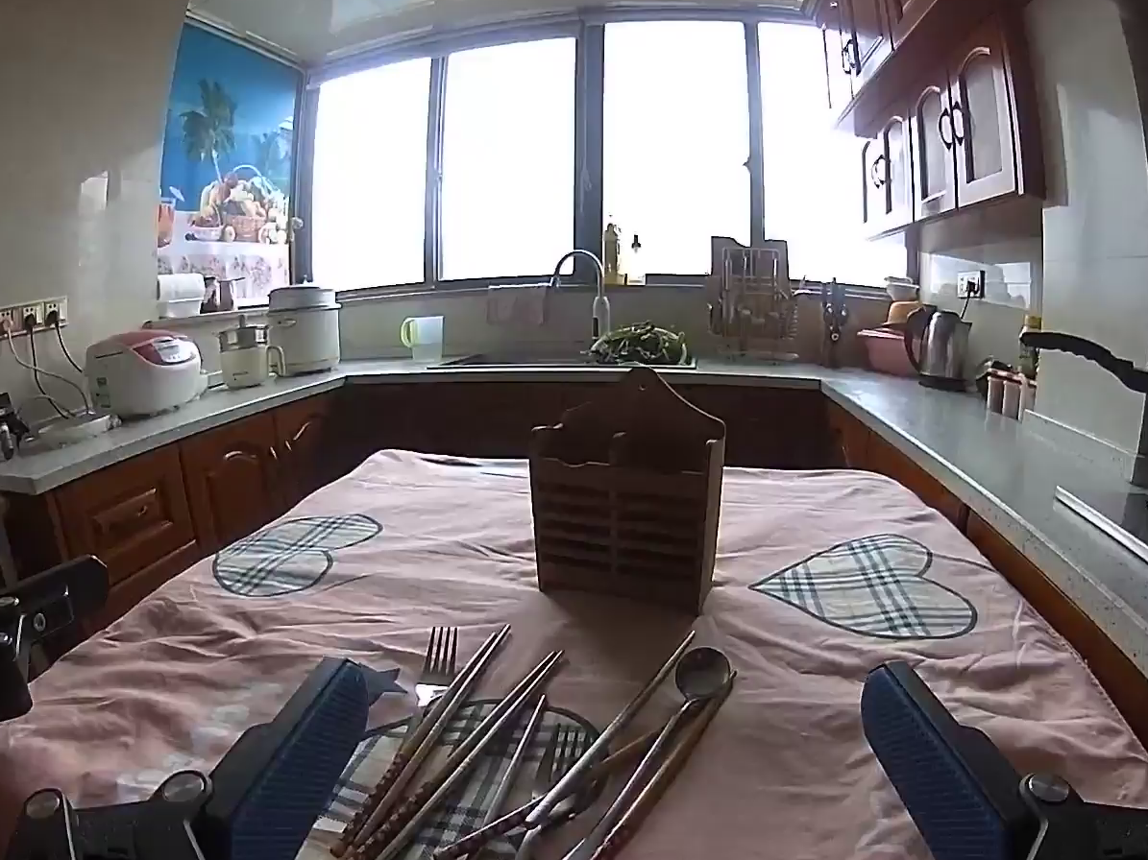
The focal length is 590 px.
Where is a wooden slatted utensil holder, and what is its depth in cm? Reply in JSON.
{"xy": [628, 470], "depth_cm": 44.9}
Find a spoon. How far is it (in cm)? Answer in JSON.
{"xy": [703, 670], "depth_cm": 35.4}
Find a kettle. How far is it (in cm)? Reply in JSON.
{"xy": [933, 332], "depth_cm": 146.2}
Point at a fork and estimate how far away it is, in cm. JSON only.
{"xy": [436, 674], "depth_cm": 37.8}
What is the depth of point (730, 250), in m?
1.813
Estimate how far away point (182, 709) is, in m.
0.302
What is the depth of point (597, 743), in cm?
30.7
